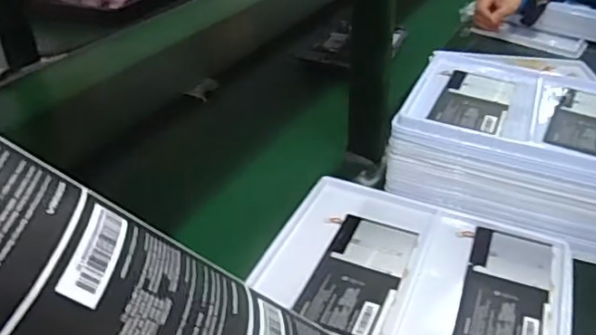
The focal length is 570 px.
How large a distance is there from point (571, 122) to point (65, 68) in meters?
0.99

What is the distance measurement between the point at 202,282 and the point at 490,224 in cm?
51.0

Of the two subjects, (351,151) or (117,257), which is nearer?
(117,257)

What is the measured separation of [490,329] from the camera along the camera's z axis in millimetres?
555

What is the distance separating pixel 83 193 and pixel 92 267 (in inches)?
1.37

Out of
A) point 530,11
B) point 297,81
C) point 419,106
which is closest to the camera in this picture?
point 419,106

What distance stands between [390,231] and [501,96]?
24.3cm

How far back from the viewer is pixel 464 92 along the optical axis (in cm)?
73.8

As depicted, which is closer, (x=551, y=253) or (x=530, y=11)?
(x=551, y=253)

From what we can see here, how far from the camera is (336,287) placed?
1.970ft

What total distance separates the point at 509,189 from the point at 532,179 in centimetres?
3.0

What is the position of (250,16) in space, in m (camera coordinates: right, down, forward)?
(-0.118, -0.406, 1.525)

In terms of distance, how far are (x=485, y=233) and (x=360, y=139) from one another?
228 mm

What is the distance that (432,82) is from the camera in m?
0.76

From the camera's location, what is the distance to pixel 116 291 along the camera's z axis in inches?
8.45

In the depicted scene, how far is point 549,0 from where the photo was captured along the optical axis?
3.921 ft

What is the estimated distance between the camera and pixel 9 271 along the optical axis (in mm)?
195

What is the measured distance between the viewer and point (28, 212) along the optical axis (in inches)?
8.15

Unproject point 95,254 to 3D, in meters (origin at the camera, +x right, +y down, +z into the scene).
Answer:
(-0.070, 0.031, 0.216)

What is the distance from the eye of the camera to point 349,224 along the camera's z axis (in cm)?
68.1

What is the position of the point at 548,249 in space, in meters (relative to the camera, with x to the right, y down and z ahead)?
(0.298, 0.097, 0.647)

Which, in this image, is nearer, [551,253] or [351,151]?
[551,253]

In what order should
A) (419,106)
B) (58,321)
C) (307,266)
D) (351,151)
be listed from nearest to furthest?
(58,321) → (307,266) → (419,106) → (351,151)
